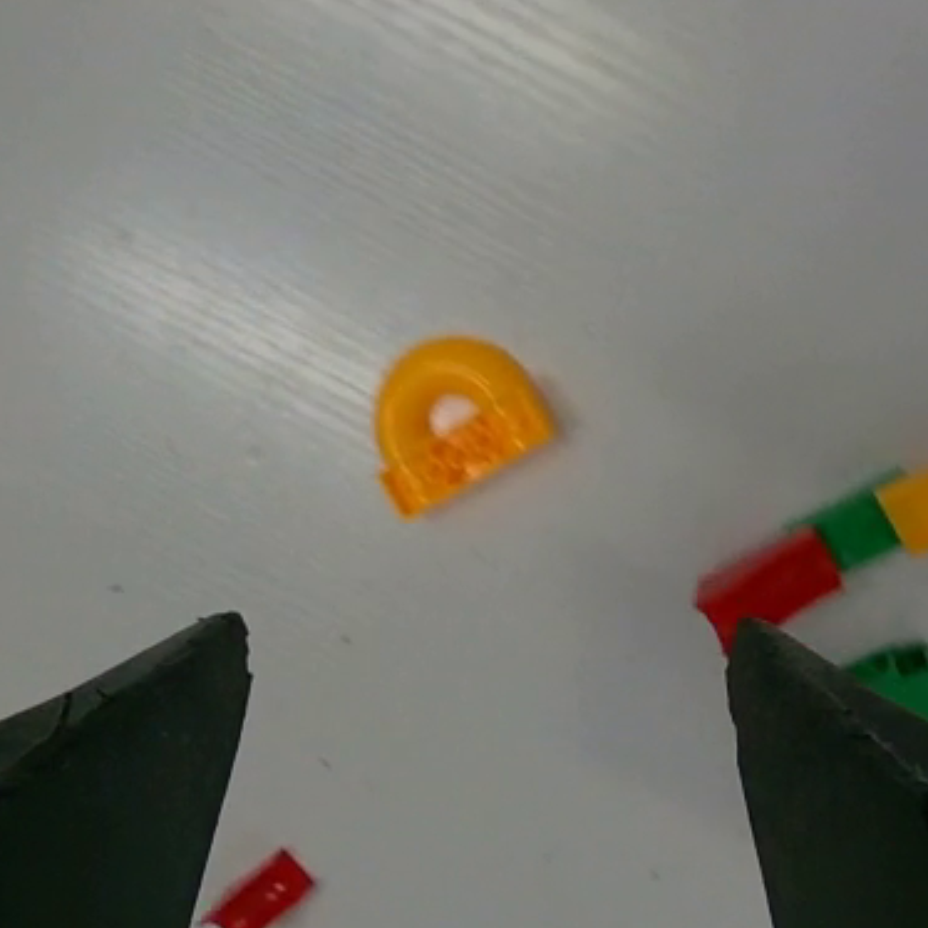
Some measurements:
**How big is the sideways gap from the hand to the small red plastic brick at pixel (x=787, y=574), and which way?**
Close to 0.069 meters right.

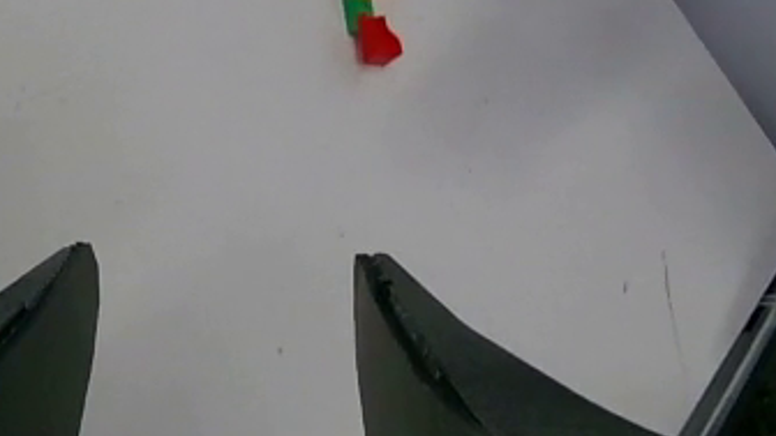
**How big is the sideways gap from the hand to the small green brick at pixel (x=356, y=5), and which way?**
Close to 0.062 meters right.

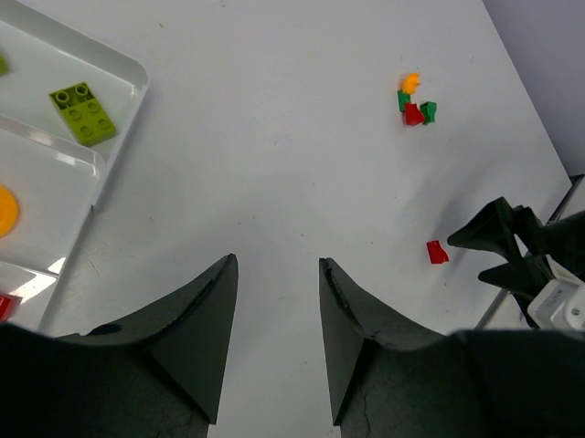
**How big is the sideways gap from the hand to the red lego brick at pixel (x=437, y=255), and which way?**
Close to 0.207 meters right.

